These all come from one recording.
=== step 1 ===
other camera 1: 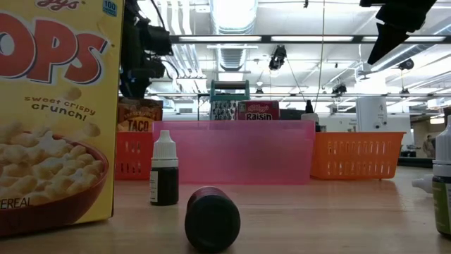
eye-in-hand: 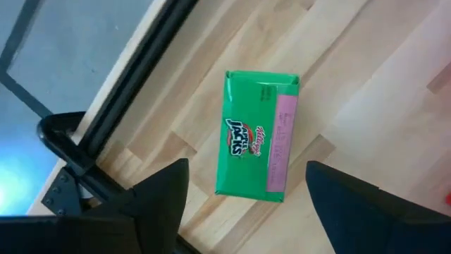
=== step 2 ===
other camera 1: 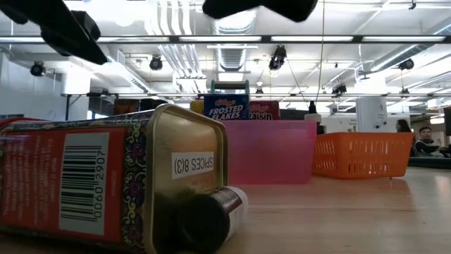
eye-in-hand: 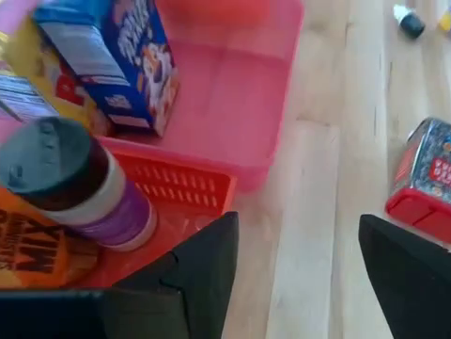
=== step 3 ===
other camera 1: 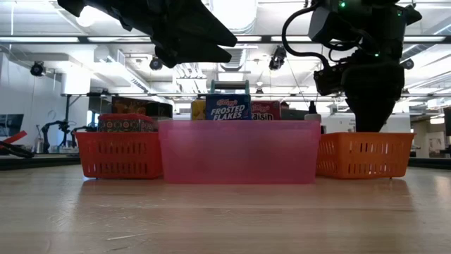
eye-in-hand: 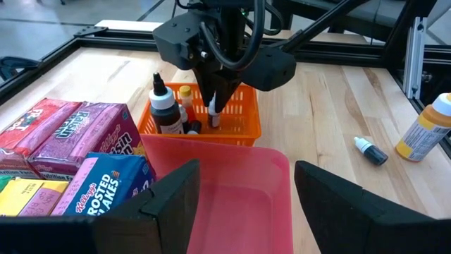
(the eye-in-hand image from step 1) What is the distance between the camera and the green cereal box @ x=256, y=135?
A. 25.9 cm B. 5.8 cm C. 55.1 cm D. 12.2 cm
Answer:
D
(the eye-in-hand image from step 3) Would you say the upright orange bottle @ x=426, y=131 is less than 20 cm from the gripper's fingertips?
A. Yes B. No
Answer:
B
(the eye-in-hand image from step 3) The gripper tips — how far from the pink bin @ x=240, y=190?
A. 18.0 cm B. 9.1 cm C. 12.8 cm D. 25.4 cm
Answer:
A
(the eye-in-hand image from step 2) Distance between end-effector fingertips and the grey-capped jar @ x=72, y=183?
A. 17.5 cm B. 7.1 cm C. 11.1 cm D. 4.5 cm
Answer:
C
